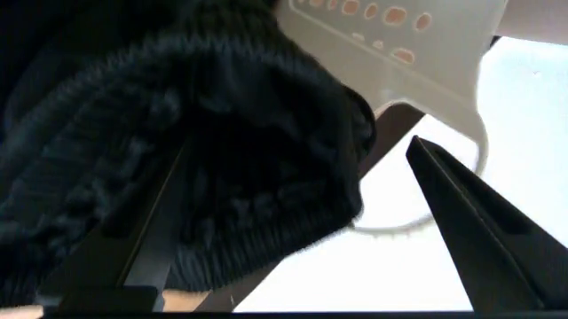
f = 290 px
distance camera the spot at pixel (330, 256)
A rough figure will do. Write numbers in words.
Twenty-three inches.
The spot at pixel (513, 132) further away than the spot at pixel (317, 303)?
No.
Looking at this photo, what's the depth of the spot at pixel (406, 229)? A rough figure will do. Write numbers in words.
Twenty inches.
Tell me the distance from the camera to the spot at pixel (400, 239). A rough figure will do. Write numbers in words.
Twenty inches.
